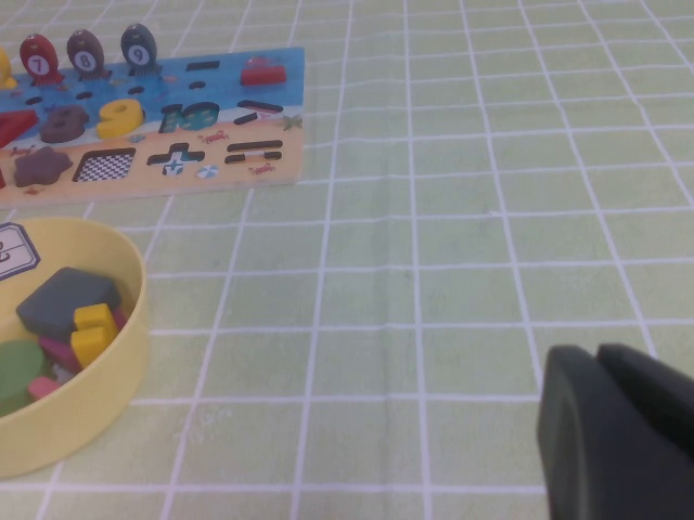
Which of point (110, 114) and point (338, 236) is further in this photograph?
point (110, 114)

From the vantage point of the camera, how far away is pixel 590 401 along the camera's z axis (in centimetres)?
9.2

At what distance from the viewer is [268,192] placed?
1.233ft

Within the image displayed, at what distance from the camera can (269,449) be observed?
251 mm

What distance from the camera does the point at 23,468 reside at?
0.245 metres

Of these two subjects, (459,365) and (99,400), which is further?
(459,365)

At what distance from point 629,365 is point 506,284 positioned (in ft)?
0.665

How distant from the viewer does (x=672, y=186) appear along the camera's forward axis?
344 millimetres

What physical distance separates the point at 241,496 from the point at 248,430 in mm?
28

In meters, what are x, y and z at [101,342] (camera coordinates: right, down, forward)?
(-0.092, 0.029, 0.257)

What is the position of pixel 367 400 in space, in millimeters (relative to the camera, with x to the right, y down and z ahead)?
(12, 53, 263)

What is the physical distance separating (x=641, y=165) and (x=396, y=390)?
0.202m

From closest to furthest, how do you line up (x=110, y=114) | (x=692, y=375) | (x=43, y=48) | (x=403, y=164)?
(x=692, y=375) < (x=403, y=164) < (x=110, y=114) < (x=43, y=48)

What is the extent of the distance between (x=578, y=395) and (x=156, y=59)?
1.526 feet

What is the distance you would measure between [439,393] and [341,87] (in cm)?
26.8

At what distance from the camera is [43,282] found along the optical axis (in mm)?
304

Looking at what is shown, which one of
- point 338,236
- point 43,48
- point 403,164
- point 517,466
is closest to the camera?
point 517,466

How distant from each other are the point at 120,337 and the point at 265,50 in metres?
0.337

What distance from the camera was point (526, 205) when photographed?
13.58 inches

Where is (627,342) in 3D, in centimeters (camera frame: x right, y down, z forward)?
(11.9, 3.1, 27.2)

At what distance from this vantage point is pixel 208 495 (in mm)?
240

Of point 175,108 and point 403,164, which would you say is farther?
point 175,108

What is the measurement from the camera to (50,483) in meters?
0.250
